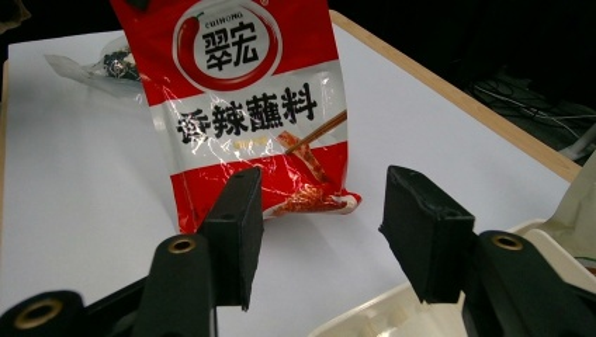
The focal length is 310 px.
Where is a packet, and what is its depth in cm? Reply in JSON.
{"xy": [236, 58], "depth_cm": 20.8}
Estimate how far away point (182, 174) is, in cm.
23.1
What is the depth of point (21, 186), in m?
0.276
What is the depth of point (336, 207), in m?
0.225
